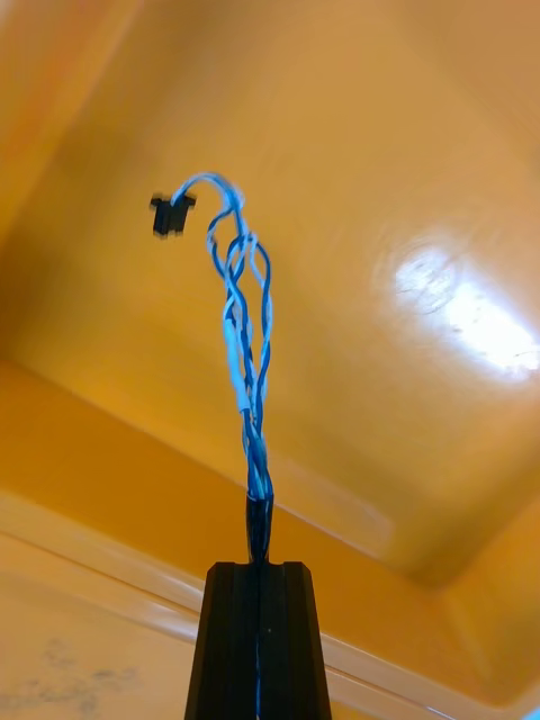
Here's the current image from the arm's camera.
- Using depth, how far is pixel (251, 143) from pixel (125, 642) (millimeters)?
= 275
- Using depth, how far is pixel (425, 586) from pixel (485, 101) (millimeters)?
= 259
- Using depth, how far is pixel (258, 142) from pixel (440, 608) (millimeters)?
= 269
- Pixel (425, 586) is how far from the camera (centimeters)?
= 26.8
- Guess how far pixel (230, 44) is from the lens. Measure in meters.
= 0.160
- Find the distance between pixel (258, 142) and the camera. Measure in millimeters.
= 173
